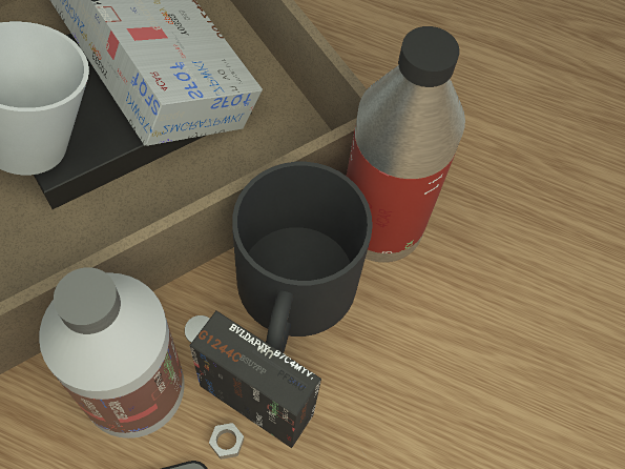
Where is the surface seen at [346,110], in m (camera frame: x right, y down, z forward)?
(0.024, -0.090, 0.572)

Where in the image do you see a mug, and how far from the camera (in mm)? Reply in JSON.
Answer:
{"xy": [299, 244], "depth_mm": 567}

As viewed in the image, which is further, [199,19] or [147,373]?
[199,19]

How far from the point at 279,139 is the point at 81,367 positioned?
0.885 ft

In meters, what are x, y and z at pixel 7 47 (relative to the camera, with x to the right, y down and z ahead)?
(-0.204, -0.125, 0.524)

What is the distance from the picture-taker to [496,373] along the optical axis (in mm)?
535

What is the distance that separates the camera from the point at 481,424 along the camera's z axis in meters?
0.519

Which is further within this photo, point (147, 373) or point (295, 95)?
point (295, 95)

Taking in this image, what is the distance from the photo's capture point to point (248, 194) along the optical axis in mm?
492

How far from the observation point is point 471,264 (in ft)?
1.875

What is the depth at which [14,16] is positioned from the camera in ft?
2.130

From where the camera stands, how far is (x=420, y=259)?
1.874 feet

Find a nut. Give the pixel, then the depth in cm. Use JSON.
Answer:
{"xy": [221, 431], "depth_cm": 49.9}

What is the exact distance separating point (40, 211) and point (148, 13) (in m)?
0.167

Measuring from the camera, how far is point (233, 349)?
445 millimetres

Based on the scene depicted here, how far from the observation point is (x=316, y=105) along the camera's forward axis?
61.6 centimetres

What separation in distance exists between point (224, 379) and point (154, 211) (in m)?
0.164
